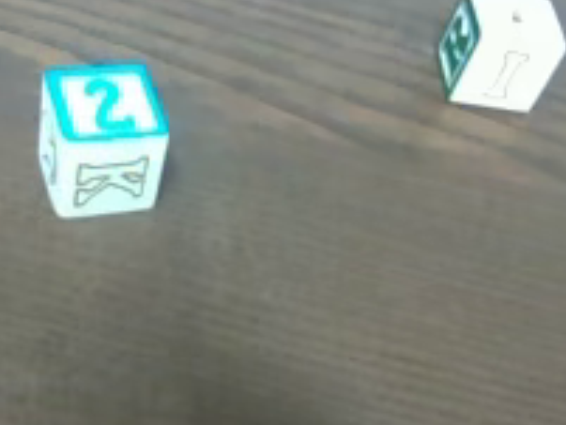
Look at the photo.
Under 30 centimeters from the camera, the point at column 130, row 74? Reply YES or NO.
YES
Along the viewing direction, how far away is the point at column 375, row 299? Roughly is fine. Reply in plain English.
The point at column 375, row 299 appears at a camera distance of 27 centimeters.
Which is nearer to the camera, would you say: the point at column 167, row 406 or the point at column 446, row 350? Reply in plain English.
The point at column 167, row 406 and the point at column 446, row 350 differ in depth, and the closer of them is the point at column 167, row 406.
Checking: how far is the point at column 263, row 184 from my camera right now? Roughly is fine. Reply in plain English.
The distance between the lens and the point at column 263, row 184 is 29 centimeters.
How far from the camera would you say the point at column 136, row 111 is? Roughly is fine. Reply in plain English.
The point at column 136, row 111 is at a depth of 25 centimeters.
